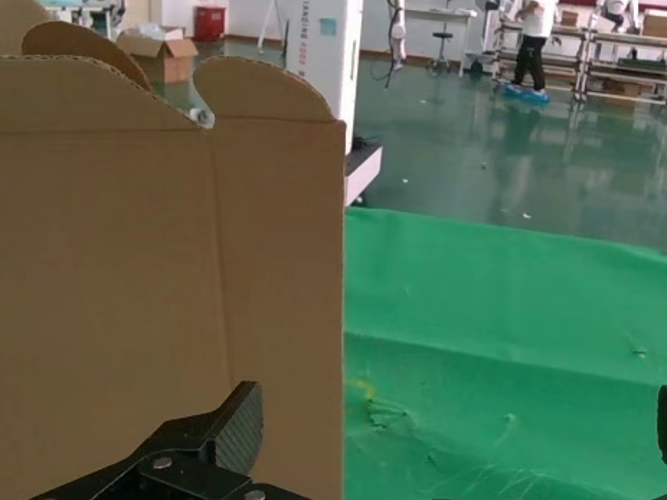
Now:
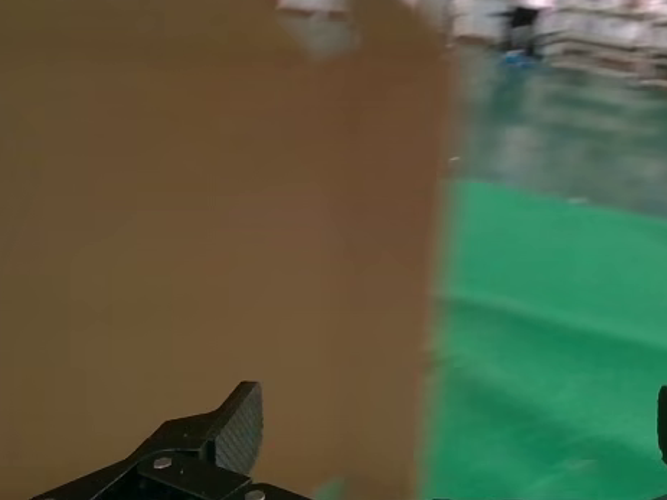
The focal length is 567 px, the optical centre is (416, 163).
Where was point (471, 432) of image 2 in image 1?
[407, 488]
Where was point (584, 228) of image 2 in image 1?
[522, 254]
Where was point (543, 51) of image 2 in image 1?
[486, 69]
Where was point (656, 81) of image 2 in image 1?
[596, 94]
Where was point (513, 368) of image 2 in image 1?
[451, 412]
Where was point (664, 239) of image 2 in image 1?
[601, 261]
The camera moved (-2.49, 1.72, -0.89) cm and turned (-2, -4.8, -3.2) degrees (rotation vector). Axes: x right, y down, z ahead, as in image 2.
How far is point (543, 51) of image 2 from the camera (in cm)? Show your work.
Same point in image 1: (486, 69)
Lens distortion: small
With the camera's turn undone = (486, 69) rotated by (2, 4.8, 3.2) degrees = (541, 53)
Shift in x = 541 - 543 = -2 px, too small to triangulate
Depth by eye ≈ 597.9 cm
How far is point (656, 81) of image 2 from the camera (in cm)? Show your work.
Same point in image 1: (596, 94)
Lens distortion: small
With the camera's turn undone = (596, 94) rotated by (2, 4.8, 3.2) degrees = (655, 83)
Shift in y = 83 - 81 = 2 px, too small to triangulate
Depth by eye ≈ 575.3 cm
